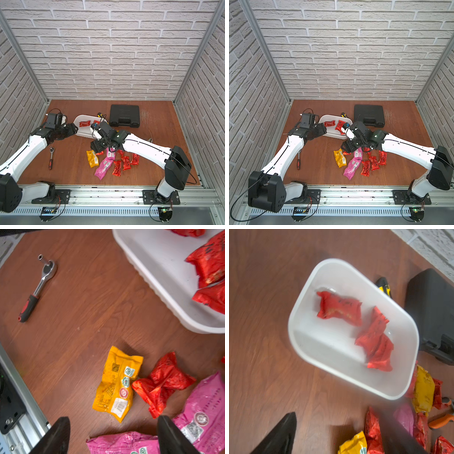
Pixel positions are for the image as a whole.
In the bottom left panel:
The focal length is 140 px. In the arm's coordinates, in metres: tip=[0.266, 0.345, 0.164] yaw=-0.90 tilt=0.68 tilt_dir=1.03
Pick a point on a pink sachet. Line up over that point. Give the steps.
Pink sachet: pixel (211, 413)
Where the gripper would land: (139, 394)
Gap right in the image: about 0.091 m
Gap up in the image: about -0.014 m
Image right, in the arm's axes = (cos(yaw), sin(yaw)) = (cos(-0.90), sin(-0.90)) = (0.622, -0.783)
Image up, in the arm's axes = (-sin(yaw), cos(yaw)) = (0.783, 0.622)
Move = gap right * image right + gap up * image up = 0.091 * (0.622, -0.783) + (-0.014) * (0.783, 0.622) = (0.046, -0.080) m
New position = tip + move = (0.266, 0.345) + (0.046, -0.080) = (0.312, 0.265) m
Length of the move = sqrt(0.046^2 + (-0.080)^2) = 0.092 m
Already lined up (within 0.02 m)? 0.092 >= 0.02, so no
